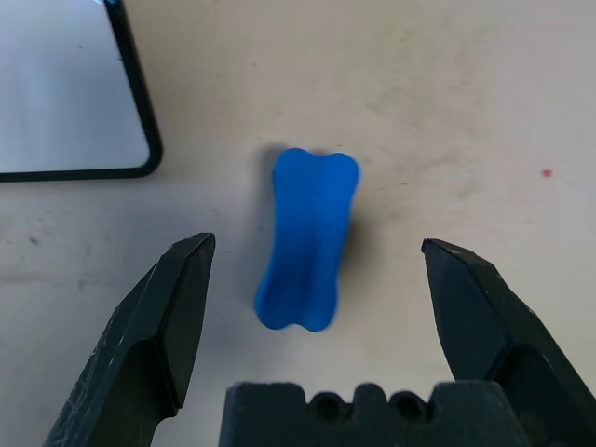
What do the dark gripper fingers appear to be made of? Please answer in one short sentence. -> They appear to be made of hard plastic.
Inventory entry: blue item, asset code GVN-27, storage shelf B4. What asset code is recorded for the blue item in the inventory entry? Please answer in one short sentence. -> The recorded asset code is GVN-27.
The spot at pixel <68, 345> is how far from the camera in centimetres? -> 16.2
Of the spot at pixel <535, 83> and the spot at pixel <139, 317>, is the latter farther from the camera? Reply YES or NO. -> NO
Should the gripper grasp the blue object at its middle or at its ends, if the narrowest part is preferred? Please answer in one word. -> Middle
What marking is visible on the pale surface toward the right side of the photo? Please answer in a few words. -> A small red dot
I need the actual distance from the eraser @ <307, 238> to the spot at pixel <517, 238>, not the on-screen one. Report lengths in centimetres. -> 8.9
